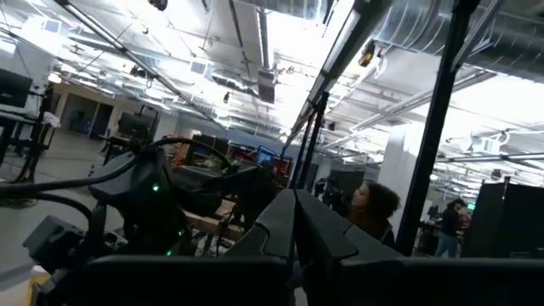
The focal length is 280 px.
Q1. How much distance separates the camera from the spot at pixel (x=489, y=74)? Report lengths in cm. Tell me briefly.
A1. The estimated depth of the spot at pixel (x=489, y=74) from the camera is 285.5 centimetres.

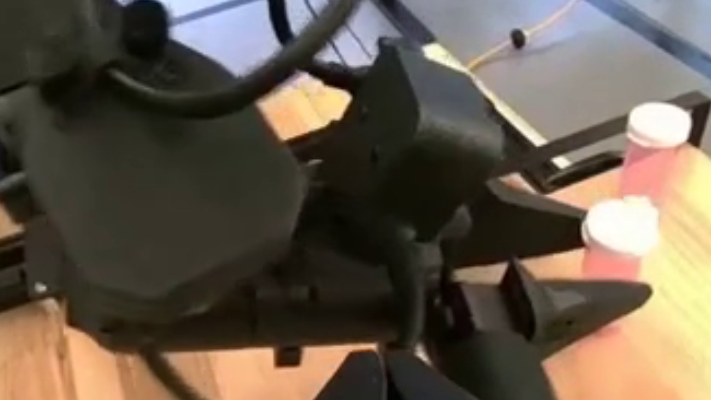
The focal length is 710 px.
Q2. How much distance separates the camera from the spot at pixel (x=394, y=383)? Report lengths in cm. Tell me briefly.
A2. The estimated depth of the spot at pixel (x=394, y=383) from the camera is 9.1 centimetres.

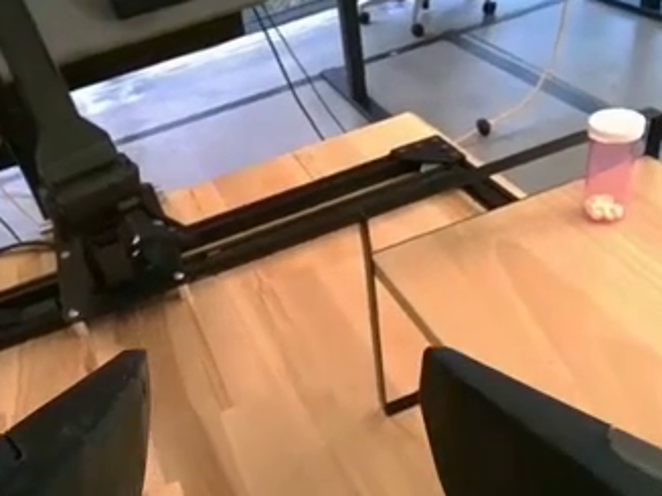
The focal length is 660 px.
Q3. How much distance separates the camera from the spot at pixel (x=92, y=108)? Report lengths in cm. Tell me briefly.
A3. The estimated depth of the spot at pixel (x=92, y=108) from the camera is 317.6 centimetres.

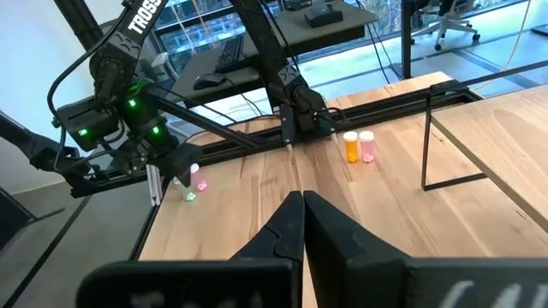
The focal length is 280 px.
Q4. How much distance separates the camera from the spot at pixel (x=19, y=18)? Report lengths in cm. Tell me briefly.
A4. The estimated depth of the spot at pixel (x=19, y=18) from the camera is 223.8 centimetres.

